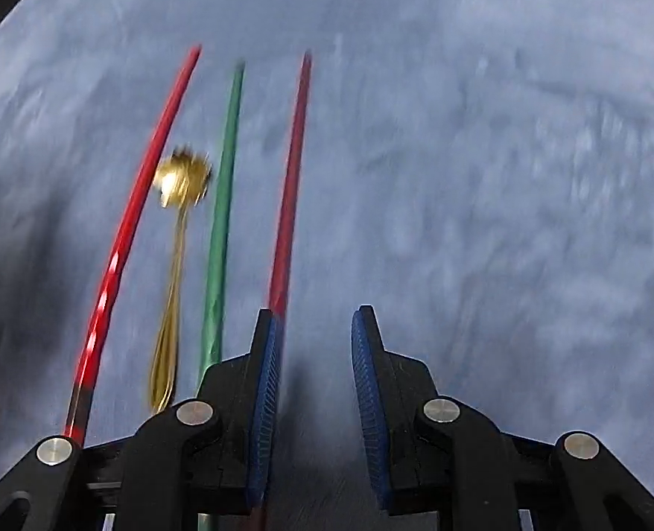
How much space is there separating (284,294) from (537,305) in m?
0.10

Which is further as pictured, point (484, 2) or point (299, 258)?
point (484, 2)

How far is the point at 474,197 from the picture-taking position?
0.19 meters

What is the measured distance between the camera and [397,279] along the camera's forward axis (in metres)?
0.18

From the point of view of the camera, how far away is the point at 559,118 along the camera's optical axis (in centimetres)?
20.6

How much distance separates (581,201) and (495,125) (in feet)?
0.18

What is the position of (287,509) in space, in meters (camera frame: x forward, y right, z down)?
(0.150, -0.013, 0.089)

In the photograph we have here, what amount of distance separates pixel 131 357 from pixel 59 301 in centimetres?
5.2

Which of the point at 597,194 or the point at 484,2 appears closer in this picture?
the point at 597,194

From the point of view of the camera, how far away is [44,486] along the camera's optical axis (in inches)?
2.28

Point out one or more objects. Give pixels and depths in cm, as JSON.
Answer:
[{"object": "gold spoon", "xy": [181, 231], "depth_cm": 20.3}, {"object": "dark red chopstick", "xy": [290, 179], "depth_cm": 20.8}, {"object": "green chopstick", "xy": [223, 201], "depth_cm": 20.5}]

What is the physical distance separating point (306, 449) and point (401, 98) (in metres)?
0.17

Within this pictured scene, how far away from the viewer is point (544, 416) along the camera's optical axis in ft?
0.50

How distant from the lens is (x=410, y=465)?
7.3cm

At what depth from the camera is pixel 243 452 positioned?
7.5cm

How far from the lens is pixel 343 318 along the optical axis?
0.18 metres

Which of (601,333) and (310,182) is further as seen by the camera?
(310,182)

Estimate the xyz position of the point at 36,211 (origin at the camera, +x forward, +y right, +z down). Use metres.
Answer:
(0.219, -0.161, -0.026)
